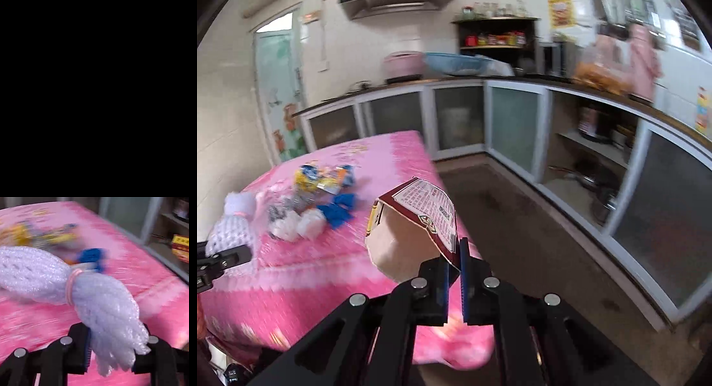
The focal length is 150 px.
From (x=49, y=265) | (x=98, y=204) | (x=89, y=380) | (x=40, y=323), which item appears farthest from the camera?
(x=98, y=204)

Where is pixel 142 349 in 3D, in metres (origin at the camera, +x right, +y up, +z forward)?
(0.025, -0.031, 0.074)

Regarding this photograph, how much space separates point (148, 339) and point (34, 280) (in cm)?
8.1

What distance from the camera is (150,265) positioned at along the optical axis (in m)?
0.370

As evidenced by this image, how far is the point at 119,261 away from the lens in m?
0.362

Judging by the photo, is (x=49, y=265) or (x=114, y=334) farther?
(x=49, y=265)

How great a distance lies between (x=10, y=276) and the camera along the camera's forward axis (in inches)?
3.95

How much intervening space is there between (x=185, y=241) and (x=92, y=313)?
9.09 inches

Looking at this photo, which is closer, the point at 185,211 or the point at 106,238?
the point at 106,238

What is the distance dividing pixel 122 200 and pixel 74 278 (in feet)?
4.530

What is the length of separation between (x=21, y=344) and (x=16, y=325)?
3.3 centimetres

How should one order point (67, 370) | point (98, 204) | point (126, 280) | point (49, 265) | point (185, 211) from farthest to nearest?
point (98, 204) > point (185, 211) > point (126, 280) > point (49, 265) > point (67, 370)

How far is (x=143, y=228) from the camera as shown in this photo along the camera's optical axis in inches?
45.16

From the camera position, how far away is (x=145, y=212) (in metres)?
1.063

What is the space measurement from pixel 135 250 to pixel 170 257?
955 millimetres

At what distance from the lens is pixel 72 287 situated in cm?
10.4

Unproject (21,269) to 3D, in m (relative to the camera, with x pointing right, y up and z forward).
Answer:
(-0.053, 0.015, 0.102)

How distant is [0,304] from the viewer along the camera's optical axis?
0.754 feet

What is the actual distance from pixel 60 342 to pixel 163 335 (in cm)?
21.3

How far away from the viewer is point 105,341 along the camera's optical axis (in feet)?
0.284

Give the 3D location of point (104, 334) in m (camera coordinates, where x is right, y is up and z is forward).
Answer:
(0.006, -0.025, 0.088)

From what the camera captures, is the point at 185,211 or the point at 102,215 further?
the point at 102,215

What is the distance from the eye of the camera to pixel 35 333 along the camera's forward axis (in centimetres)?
20.5
